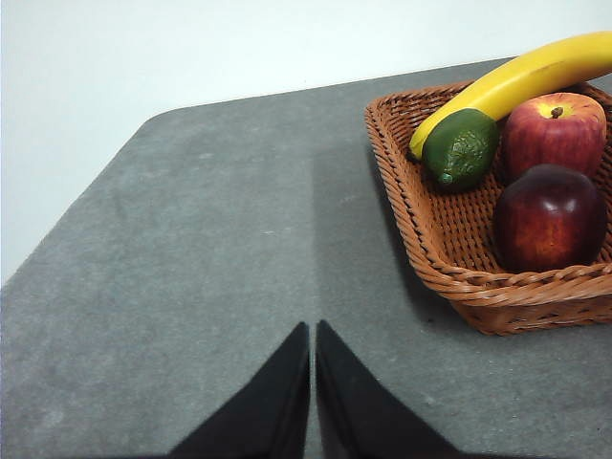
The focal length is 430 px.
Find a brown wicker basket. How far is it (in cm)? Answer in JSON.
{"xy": [445, 229], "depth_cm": 32.7}
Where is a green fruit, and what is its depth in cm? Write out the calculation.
Pixel: (460, 147)
Endpoints: (436, 181), (487, 116)
Size in pixels = √((487 - 436)² + (181 - 116)²) = 83 px
Physical size ≈ 6.9 cm
Distance = focal length · physical size / size in pixels = 430 · 6.9 / 83 = 35.7 cm
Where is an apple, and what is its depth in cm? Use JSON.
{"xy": [549, 214], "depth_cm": 24.5}
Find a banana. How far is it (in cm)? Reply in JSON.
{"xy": [580, 57], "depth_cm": 35.4}
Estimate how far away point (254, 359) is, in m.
0.27
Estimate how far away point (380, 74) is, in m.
0.70
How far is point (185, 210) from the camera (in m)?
0.43
